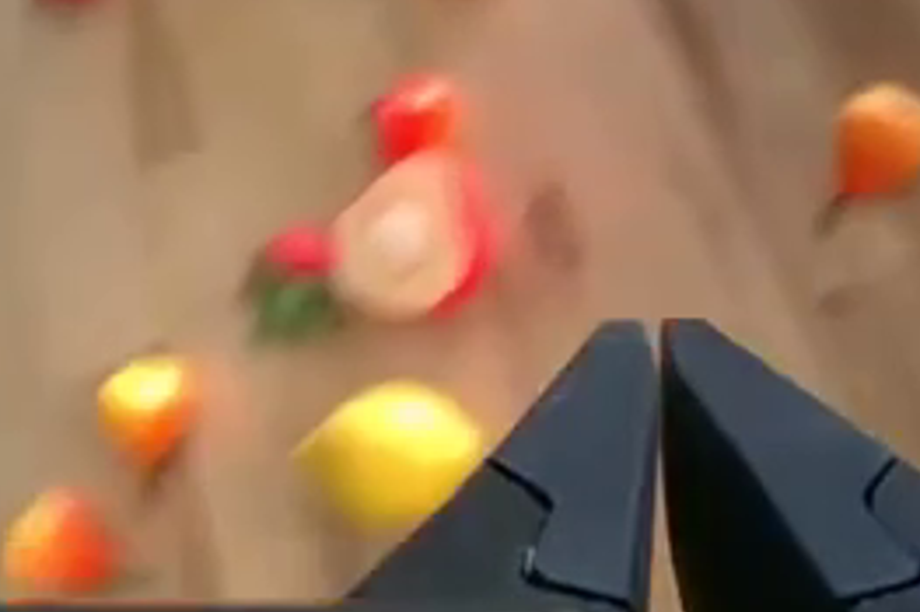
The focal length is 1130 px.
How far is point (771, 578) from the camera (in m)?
0.069
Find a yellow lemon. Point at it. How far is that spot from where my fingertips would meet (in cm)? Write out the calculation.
Where the fingertips would meet: pixel (672, 358), depth: about 10.9 cm
Yellow lemon: pixel (393, 449), depth: about 35.7 cm
Ahead = object depth - fingertip depth = 35.7 - 10.9 = 24.8 cm
Right of the fingertips: about -6.4 cm
Down from the fingertips: about 7.1 cm
Total distance = sqrt(ahead^2 + right^2 + down^2) = sqrt(24.8^2 + (-6.4)^2 + 7.1^2) = 26.6 cm
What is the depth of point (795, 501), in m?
0.069
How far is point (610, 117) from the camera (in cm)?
41.2
